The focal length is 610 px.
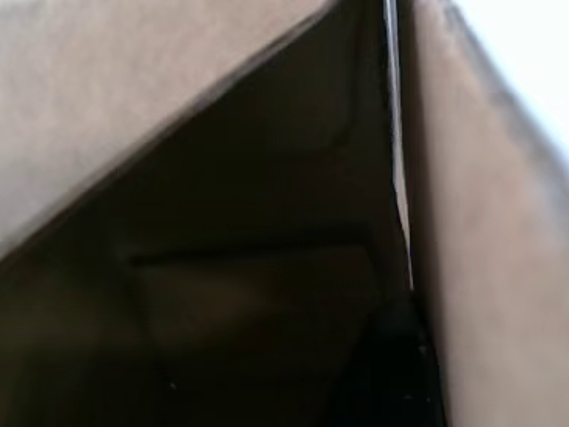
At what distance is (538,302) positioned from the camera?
0.054 metres

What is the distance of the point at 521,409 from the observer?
55 millimetres

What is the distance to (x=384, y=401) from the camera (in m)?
0.063

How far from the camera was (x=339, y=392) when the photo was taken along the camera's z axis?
0.225 ft
